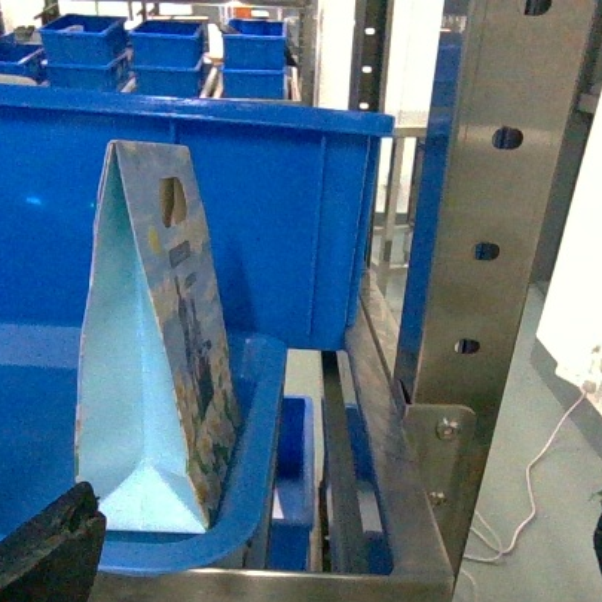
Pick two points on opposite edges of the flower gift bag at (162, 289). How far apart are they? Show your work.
True size ≈ 18.6 cm
Edges: (151, 531), (169, 144)
Size in the image = √((169 - 151)² + (531 - 144)²) = 387 px
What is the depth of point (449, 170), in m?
0.278
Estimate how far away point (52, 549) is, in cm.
8.1
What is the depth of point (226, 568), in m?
0.228
